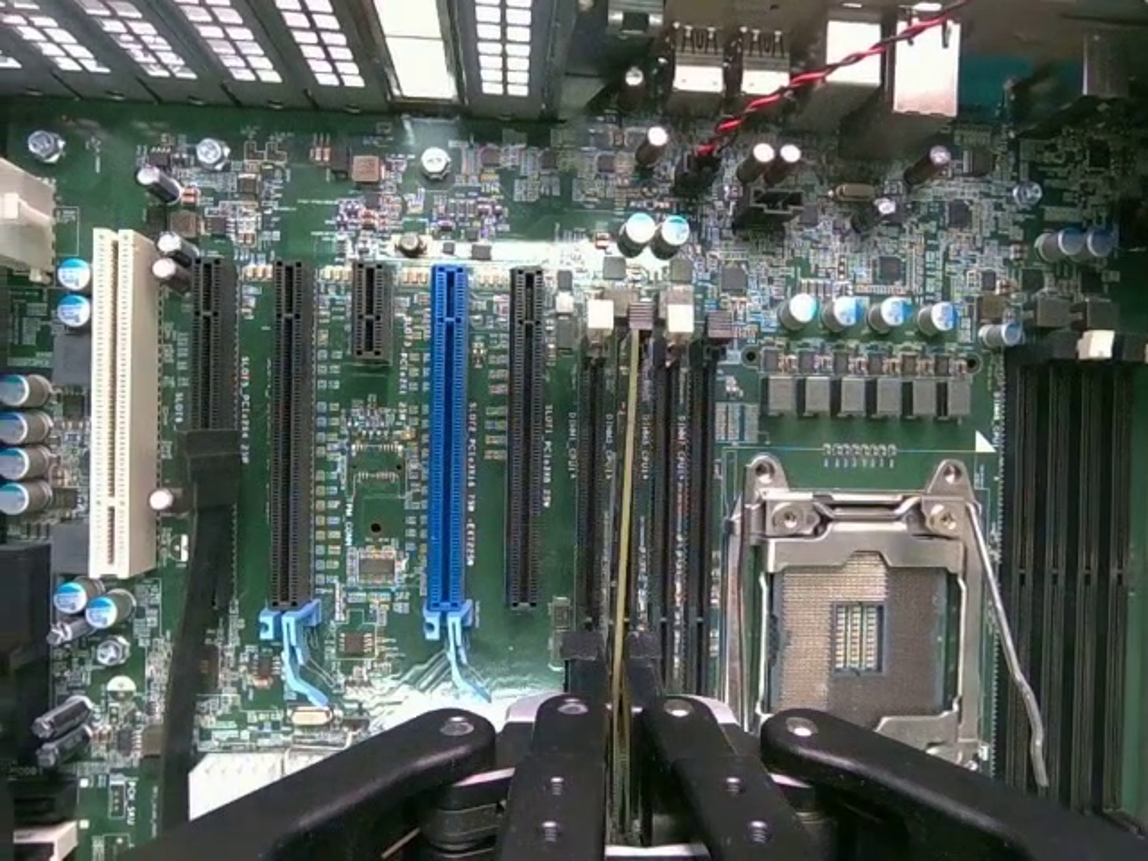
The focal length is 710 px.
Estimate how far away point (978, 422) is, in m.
0.21
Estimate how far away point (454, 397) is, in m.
0.18
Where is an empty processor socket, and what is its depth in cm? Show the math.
Location: (858, 619)
Edges: (743, 606), (981, 609)
Size in pixels = √((981 - 743)² + (609 - 606)²) = 238 px
True size ≈ 7.2 cm
Depth = focal length · true size / size in pixels = 710 · 7.2 / 238 = 21.5 cm
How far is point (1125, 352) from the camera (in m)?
0.19
